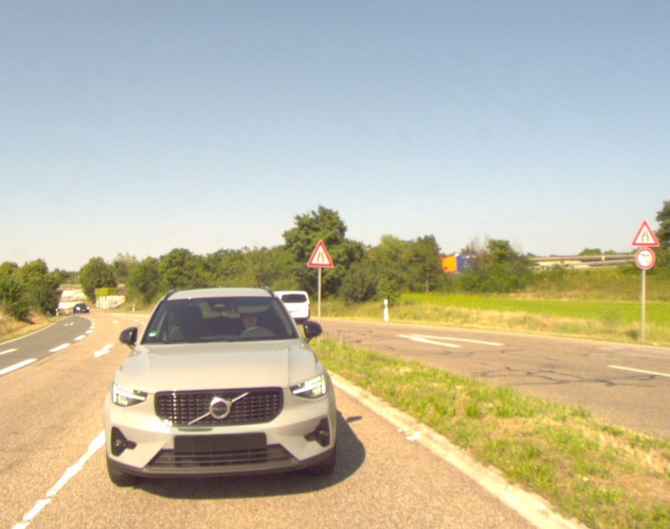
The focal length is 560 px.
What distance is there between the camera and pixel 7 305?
44406mm

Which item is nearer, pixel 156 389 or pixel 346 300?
pixel 156 389

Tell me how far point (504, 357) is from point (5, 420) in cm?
1083

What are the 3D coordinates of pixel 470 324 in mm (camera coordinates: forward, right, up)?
(27357, 6089, -2873)

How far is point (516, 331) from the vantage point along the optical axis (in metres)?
23.2

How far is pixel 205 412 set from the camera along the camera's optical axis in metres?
3.72

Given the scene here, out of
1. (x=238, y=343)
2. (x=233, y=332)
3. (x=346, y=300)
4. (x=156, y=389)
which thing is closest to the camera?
(x=156, y=389)

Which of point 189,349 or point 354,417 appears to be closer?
point 189,349

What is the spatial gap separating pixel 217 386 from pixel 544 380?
25.6 ft

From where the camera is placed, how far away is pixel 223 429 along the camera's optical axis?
148 inches

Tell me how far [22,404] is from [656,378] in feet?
35.5

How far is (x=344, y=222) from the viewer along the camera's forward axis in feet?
158

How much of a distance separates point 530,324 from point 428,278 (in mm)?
49362

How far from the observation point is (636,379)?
406 inches

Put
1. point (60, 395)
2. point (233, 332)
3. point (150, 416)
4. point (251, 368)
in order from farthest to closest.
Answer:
point (60, 395), point (233, 332), point (251, 368), point (150, 416)

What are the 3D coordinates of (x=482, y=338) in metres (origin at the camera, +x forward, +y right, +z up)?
(19.38, 4.68, -2.49)

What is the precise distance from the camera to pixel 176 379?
13.9ft

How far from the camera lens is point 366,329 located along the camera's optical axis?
25162 mm

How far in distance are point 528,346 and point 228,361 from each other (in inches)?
520

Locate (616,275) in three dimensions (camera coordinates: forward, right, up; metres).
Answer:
(61.17, 27.46, -1.36)

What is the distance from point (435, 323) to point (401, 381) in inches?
759

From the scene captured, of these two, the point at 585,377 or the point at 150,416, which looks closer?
the point at 150,416

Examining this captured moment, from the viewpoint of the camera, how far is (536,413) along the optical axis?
6.96m
